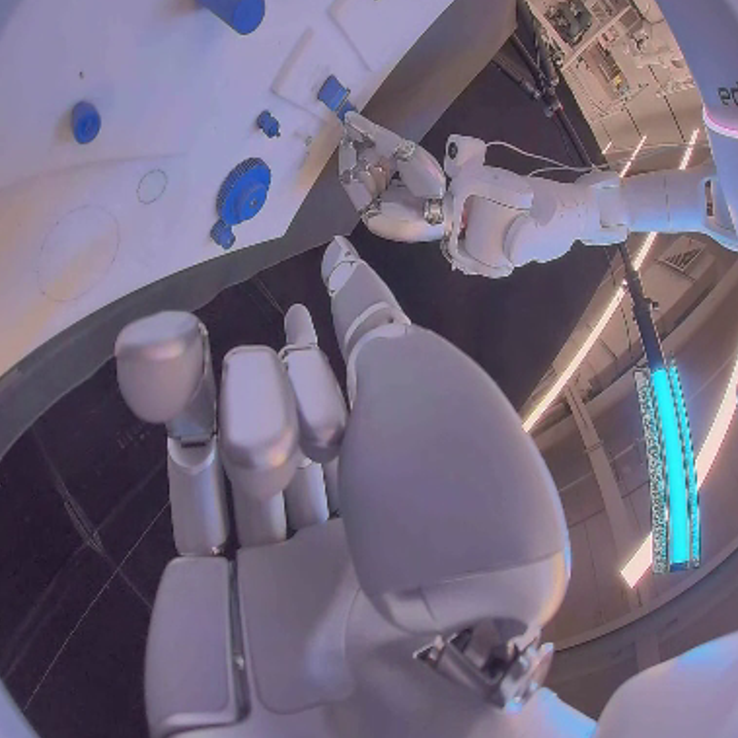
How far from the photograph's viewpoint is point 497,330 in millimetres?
1096

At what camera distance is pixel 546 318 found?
1097 millimetres

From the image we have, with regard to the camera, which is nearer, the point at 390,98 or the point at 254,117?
the point at 254,117

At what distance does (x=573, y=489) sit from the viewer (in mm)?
2138

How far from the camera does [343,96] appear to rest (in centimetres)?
19.4

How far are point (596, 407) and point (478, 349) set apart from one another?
7.579 feet

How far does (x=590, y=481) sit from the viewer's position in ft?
6.531

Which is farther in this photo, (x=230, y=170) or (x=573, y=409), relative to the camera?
(x=573, y=409)

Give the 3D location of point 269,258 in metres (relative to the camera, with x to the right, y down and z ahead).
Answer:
(-0.173, -0.154, 0.422)

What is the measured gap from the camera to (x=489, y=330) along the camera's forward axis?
3.586 ft

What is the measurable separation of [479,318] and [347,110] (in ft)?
3.196

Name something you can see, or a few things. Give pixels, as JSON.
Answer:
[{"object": "board", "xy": [53, 148]}]

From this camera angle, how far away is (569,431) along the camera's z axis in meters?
2.291

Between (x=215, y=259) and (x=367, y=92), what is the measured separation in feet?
0.808

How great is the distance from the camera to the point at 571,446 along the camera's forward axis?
223.0cm

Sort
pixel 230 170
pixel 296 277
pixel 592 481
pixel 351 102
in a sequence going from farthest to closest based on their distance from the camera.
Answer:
pixel 592 481, pixel 296 277, pixel 351 102, pixel 230 170

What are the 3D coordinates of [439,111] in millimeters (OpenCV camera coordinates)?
(178, -526, 532)

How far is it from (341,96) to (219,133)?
116mm
